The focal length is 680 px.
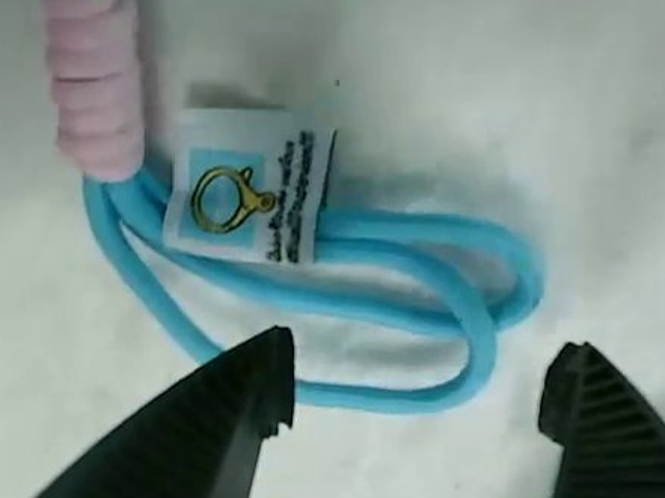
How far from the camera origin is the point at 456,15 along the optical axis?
114 millimetres

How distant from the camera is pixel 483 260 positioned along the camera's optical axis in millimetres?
135

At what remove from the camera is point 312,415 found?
162 millimetres

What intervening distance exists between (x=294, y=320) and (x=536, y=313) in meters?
0.051

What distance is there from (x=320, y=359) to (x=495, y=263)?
4.5cm

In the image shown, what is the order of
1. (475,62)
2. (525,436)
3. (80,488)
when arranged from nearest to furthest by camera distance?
(80,488), (475,62), (525,436)

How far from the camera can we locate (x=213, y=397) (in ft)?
0.360

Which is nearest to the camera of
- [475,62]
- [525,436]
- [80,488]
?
[80,488]

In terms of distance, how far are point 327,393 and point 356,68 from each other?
71 mm

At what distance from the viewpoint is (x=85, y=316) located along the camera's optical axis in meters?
0.159

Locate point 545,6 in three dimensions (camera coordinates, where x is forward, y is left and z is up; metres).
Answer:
(0.111, -0.035, 0.039)

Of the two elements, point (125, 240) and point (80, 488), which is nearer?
point (80, 488)

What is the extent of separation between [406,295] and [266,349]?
0.034 metres

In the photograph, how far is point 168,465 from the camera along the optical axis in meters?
0.094

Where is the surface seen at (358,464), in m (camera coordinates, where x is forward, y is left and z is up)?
(0.167, -0.006, -0.053)

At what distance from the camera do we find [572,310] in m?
0.137

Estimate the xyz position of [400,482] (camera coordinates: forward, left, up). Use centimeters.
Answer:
(16.7, -1.7, -5.7)

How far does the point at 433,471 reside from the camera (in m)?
0.164

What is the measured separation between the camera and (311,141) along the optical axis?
12.4cm

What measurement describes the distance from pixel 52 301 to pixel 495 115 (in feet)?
0.352

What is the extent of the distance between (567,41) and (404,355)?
0.235ft

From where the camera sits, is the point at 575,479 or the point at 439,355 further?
the point at 439,355

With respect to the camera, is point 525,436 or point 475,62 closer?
point 475,62
